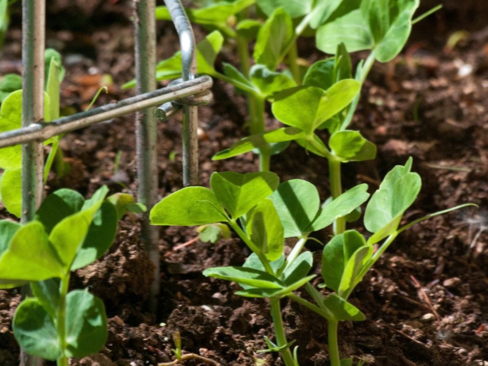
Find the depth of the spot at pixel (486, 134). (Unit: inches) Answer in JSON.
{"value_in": 20.3}
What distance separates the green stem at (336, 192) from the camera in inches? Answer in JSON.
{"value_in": 16.9}
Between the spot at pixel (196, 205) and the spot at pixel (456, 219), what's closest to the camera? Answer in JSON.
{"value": "spot at pixel (196, 205)"}
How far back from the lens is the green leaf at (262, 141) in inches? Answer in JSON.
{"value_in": 16.1}
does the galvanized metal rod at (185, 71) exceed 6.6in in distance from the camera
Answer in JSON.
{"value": true}
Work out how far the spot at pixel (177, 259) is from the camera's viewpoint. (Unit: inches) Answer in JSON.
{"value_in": 17.3}
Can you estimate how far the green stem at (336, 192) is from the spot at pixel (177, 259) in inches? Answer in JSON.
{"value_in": 2.7}
